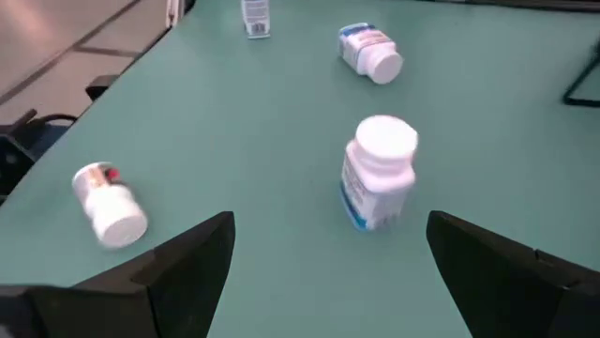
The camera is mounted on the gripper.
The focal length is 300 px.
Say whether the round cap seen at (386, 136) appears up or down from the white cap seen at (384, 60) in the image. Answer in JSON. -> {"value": "down"}
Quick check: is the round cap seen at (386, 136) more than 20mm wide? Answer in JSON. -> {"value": true}
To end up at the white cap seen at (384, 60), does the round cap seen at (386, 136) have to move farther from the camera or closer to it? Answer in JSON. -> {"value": "farther"}
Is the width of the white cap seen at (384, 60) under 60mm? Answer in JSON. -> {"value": true}
